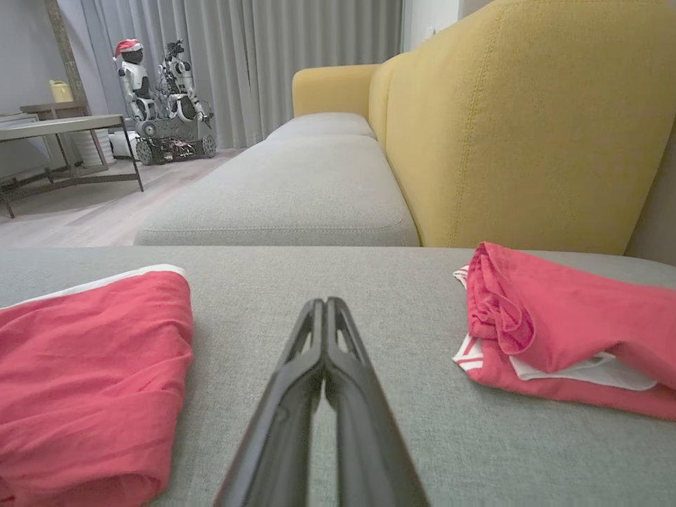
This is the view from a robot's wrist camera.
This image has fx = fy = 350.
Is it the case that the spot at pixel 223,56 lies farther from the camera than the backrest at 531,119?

yep

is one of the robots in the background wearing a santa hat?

Yes, the left one is.

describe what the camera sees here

A gripper points out over a grey sofa seat with folded red and white fabric on either side, a yellow sofa back on the right, and a table and white-and-black robots by grey curtains in the background.

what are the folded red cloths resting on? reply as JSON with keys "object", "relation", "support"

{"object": "folded red cloths", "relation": "on", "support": "grey sofa seat"}

